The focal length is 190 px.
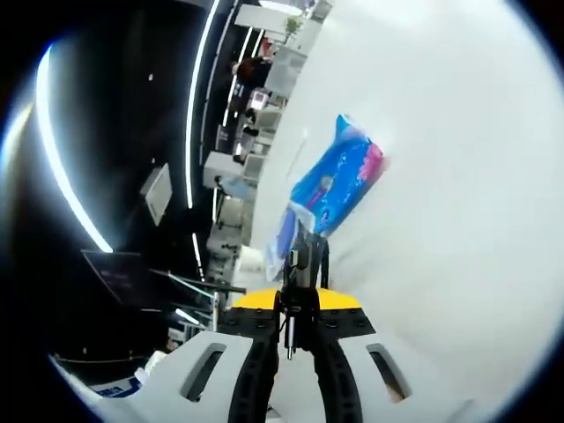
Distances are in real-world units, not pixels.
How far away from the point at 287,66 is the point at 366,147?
58.14 inches

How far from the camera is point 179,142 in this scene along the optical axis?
11.708 feet

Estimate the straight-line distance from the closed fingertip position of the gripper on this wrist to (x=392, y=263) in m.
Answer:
0.084

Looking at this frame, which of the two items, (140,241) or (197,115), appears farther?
(197,115)

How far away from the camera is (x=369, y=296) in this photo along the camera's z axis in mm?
164

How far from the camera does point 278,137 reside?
1.053 meters

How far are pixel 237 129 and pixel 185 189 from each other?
2.293 m

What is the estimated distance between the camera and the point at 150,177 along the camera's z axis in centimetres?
267.6

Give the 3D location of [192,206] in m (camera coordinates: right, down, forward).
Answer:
(-2.887, 0.000, 4.859)

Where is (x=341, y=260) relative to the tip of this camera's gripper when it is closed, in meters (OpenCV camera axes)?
(0.053, 0.015, 0.103)

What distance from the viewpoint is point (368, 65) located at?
230 millimetres

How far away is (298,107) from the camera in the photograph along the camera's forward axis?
2.309ft

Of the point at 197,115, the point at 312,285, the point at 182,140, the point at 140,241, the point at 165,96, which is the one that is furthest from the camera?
the point at 197,115

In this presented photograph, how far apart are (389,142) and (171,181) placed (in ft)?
15.062

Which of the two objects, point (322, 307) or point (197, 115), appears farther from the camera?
point (197, 115)

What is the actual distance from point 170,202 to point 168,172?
0.966 metres

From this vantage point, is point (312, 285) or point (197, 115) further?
point (197, 115)

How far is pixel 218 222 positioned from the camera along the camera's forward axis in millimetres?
4987

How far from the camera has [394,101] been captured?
17.4 centimetres

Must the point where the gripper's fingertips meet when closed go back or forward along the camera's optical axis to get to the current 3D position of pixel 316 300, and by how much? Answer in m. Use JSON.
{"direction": "back", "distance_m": 0.035}

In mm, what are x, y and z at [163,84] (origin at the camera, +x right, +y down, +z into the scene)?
(-2344, -2231, 2223)

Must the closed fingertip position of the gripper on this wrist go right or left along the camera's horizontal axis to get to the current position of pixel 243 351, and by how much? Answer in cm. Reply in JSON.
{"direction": "left", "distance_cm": 2.9}

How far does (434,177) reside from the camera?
4.74 inches

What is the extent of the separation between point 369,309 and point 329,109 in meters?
0.385

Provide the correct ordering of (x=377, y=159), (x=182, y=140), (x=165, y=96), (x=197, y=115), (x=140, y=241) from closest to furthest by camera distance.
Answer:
1. (x=377, y=159)
2. (x=165, y=96)
3. (x=140, y=241)
4. (x=182, y=140)
5. (x=197, y=115)

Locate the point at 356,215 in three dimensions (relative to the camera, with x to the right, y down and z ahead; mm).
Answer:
(79, 11, 221)

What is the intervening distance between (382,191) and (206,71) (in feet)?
17.793
